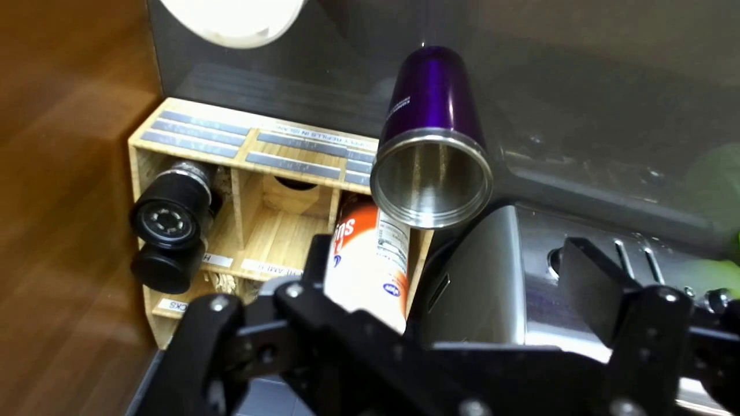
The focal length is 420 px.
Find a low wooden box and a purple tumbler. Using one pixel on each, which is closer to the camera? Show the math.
Low wooden box: pixel (282, 237), depth: about 50.3 cm
Purple tumbler: pixel (434, 92), depth: about 32.0 cm
Comparison: 32.0 < 50.3
Closer: purple tumbler
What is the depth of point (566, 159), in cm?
44.8
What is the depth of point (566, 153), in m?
0.44
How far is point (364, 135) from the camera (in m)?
0.47
